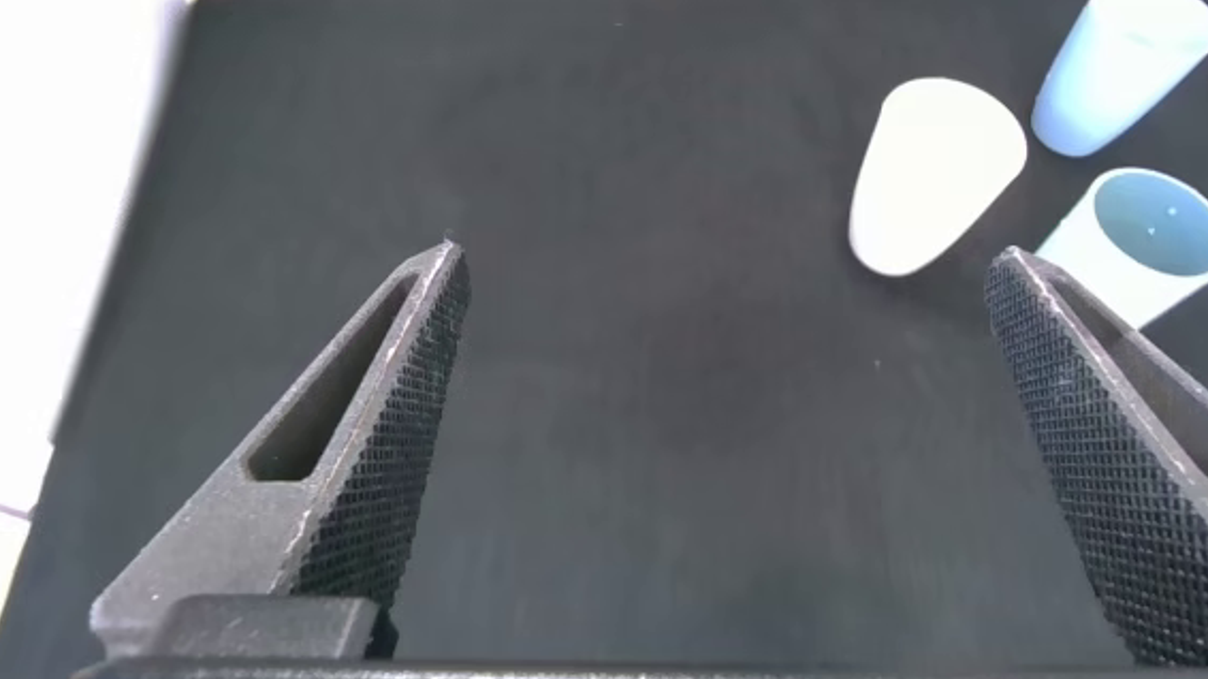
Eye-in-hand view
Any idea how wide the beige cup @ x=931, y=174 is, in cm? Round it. About 8 centimeters.
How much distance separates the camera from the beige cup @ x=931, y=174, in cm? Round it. About 37 centimeters.
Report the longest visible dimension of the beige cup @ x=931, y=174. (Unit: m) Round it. About 0.11 meters.
